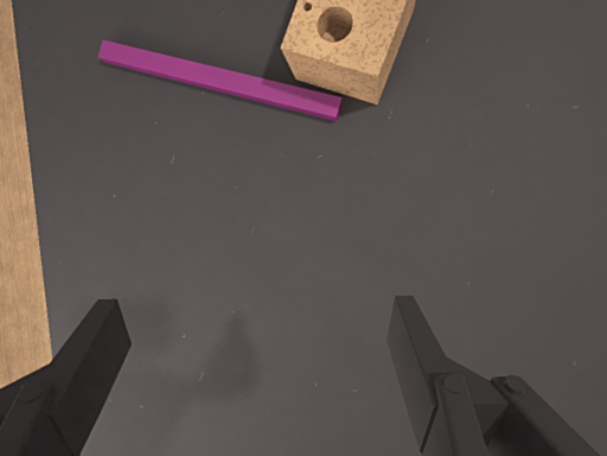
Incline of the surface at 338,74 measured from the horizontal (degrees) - 90°
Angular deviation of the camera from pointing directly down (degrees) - 11°
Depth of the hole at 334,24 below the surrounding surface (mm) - 25 millimetres
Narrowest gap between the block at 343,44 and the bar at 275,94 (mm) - 7 millimetres
